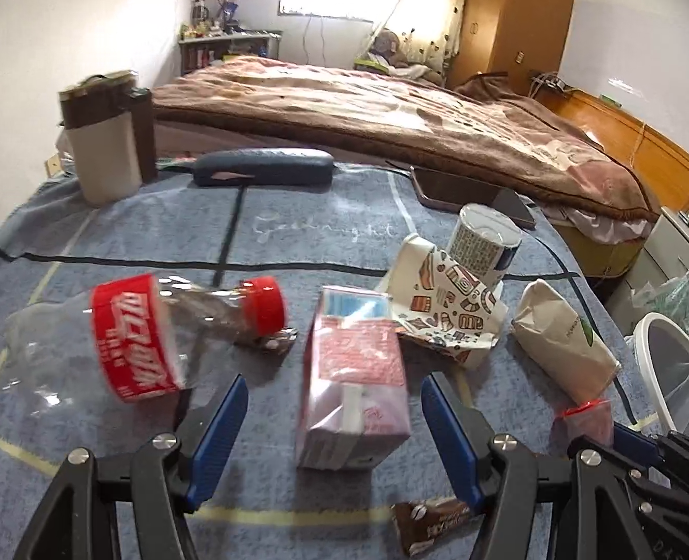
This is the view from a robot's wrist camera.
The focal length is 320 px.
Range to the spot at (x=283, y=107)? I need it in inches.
28.5 in.
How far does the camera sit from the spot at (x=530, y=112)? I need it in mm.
1377 mm.
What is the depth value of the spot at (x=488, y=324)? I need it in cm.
17.5 cm.
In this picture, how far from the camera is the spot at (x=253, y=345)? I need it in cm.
17.0 cm.
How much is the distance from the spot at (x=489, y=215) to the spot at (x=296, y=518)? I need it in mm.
213 mm.
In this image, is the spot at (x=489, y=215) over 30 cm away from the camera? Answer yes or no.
No.
